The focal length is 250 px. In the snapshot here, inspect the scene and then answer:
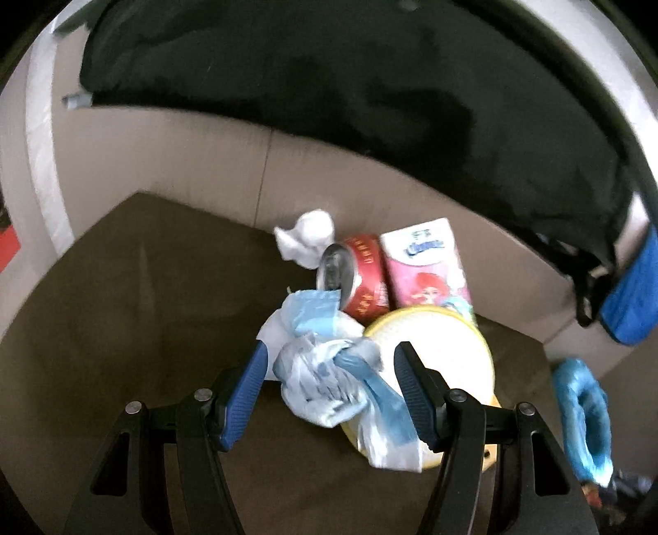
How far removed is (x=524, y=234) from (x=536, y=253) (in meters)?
0.031

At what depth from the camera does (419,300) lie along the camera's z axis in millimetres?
163

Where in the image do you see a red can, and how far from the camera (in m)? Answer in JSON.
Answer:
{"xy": [362, 272], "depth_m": 0.161}

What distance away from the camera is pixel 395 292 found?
0.169 metres

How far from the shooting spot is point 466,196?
180 millimetres

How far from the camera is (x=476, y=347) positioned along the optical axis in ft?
0.467

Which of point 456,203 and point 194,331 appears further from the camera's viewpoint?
point 456,203

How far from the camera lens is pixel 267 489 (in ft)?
0.323

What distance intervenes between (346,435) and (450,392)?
87mm

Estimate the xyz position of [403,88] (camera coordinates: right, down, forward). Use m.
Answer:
(0.047, -0.122, 0.124)

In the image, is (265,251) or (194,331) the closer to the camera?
(194,331)

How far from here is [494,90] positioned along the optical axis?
0.109m

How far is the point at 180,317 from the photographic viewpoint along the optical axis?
0.152 m

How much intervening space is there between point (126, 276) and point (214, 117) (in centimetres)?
15.6

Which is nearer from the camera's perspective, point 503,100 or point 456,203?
point 503,100

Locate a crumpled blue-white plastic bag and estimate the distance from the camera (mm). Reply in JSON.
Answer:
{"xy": [329, 379], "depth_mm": 109}

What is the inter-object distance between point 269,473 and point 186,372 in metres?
0.077

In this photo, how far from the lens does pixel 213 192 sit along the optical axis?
0.758ft

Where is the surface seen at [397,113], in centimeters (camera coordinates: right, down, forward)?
(4.5, -10.9, 13.9)
